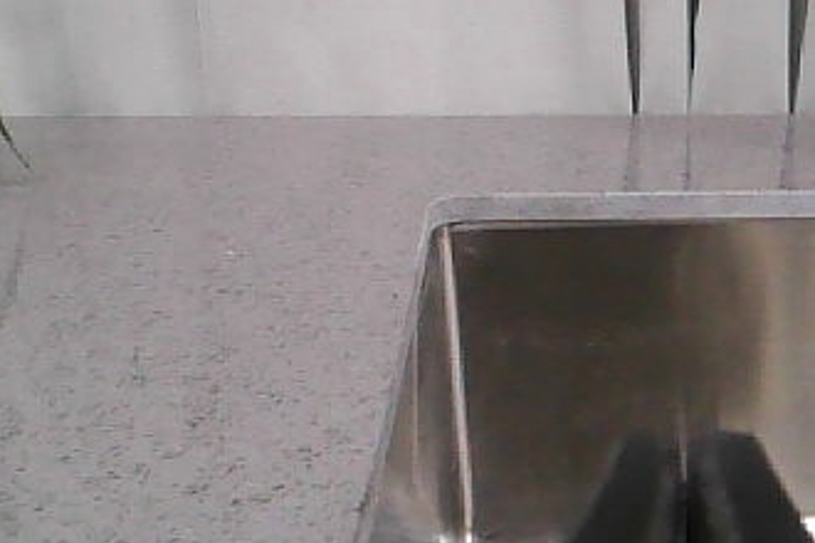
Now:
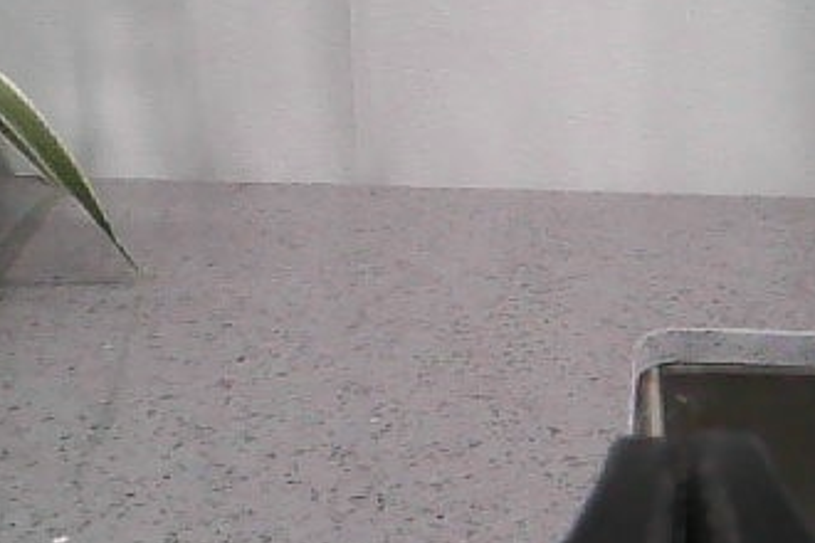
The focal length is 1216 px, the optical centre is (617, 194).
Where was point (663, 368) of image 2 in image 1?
[451, 227]
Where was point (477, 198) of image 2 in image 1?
[308, 122]
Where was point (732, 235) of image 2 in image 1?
[511, 140]
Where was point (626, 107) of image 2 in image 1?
[426, 46]
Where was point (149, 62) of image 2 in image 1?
[22, 18]
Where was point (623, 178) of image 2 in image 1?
[427, 104]
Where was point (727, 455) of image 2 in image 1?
on the gripper
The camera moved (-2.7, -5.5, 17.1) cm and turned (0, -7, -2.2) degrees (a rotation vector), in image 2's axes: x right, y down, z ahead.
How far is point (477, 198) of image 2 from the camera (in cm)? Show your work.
In image 1: (308, 122)
Lens distortion: small
Without the rotation = (308, 122) rotated by (0, 7, 2.2) degrees = (465, 115)
Parallax in y = 115 - 198 = -83 px
Pixels from centre = 115 - 194 = -79 px
Depth = (focal length × move down - pixels from centre × move ahead) / parallax = (1216 × (-5.5) - (-79) × 17.1) / (-83) = (-6688 - (-1350.9)) / (-83) = -5337.1 / (-83) = 64.3 cm
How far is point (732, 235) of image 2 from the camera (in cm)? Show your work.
In image 1: (511, 140)
Lens distortion: small
Without the rotation = (511, 140) rotated by (0, 7, 2.2) degrees = (662, 139)
Parallax in y = 139 - 235 = -96 px
Pixels from centre = 139 - 194 = -55 px
Depth = (focal length × move down - pixels from centre × move ahead) / parallax = (1216 × (-5.5) - (-55) × 17.1) / (-96) = (-6688 - (-940.5)) / (-96) = -5747.5 / (-96) = 59.9 cm
